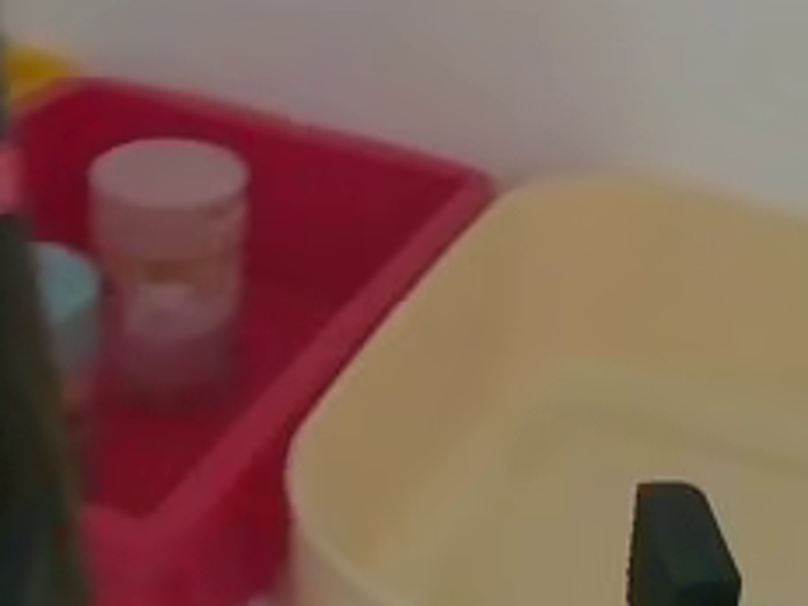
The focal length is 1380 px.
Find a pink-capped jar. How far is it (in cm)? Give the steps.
Pixel: (169, 208)
Endpoints: (169, 141), (169, 404)
Span in pixels = 404 − 141 = 263 px
True span ≈ 8.5 cm
Depth = focal length × true span ÷ span in pixels = 1380 × 8.5 ÷ 263 = 44.6 cm
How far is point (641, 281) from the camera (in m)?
0.48
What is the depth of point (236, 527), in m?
0.33
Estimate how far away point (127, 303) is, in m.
0.43
